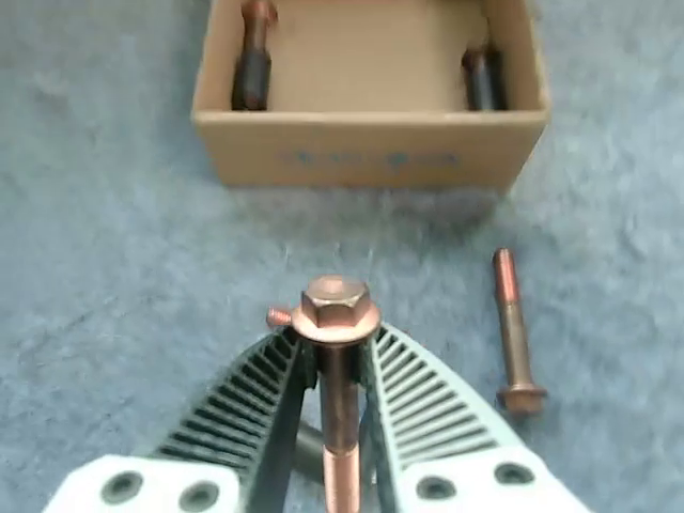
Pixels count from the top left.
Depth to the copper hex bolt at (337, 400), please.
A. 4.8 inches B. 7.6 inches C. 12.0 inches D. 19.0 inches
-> A
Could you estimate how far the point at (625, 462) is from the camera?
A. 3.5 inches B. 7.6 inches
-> B
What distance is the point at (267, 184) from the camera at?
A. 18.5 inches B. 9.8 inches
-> B
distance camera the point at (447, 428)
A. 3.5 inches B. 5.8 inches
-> A
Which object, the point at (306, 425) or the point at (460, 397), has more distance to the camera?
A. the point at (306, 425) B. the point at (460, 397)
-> A
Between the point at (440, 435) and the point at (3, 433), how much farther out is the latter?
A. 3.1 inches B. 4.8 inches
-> B
